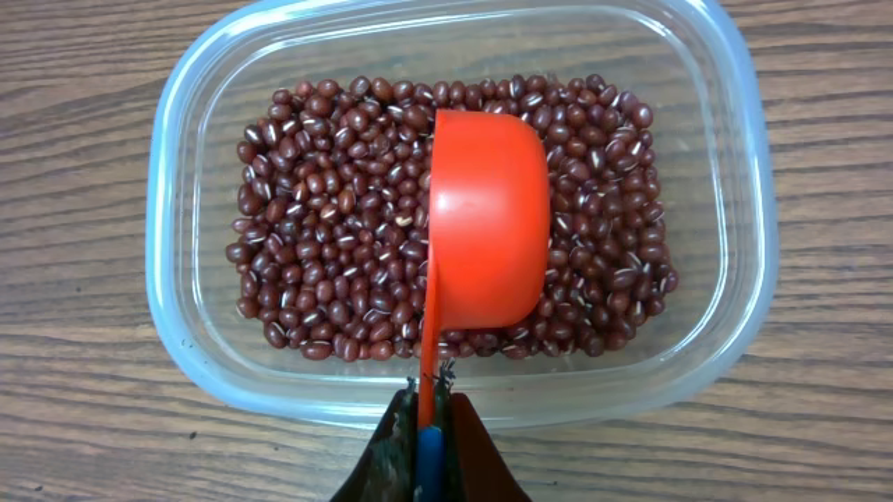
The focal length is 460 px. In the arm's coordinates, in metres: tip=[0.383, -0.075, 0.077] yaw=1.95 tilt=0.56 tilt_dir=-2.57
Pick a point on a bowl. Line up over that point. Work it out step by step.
Bowl: pixel (662, 46)
Going straight down, the gripper lands at: (467, 365)
Error right in the image: about 0.077 m
Error up in the image: about 0.126 m
Image right, in the arm's axes = (cos(yaw), sin(yaw)) = (cos(1.95), sin(1.95)) = (-0.370, 0.929)
Image up, in the arm's axes = (-sin(yaw), cos(yaw)) = (-0.929, -0.370)
Move = error right * image right + error up * image up = 0.077 * (-0.370, 0.929) + 0.126 * (-0.929, -0.370) = (-0.146, 0.025) m
New position = tip + move = (0.383, -0.075) + (-0.146, 0.025) = (0.237, -0.050) m
Length of the move = sqrt((-0.146)^2 + 0.025^2) = 0.148 m
Lined up before the move (within 0.02 m)? 0.148 >= 0.02, so no
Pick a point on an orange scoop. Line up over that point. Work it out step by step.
Orange scoop: pixel (489, 223)
Going straight down, the gripper lands at: (467, 365)
Error right in the image: about 0.010 m
Error up in the image: about 0.040 m
Image right, in the arm's axes = (cos(yaw), sin(yaw)) = (cos(1.95), sin(1.95)) = (-0.370, 0.929)
Image up, in the arm's axes = (-sin(yaw), cos(yaw)) = (-0.929, -0.370)
Move = error right * image right + error up * image up = 0.010 * (-0.370, 0.929) + 0.040 * (-0.929, -0.370) = (-0.041, -0.006) m
New position = tip + move = (0.383, -0.075) + (-0.041, -0.006) = (0.342, -0.081) m
Length of the move = sqrt((-0.041)^2 + (-0.006)^2) = 0.041 m
Lined up before the move (within 0.02 m)? 0.041 >= 0.02, so no
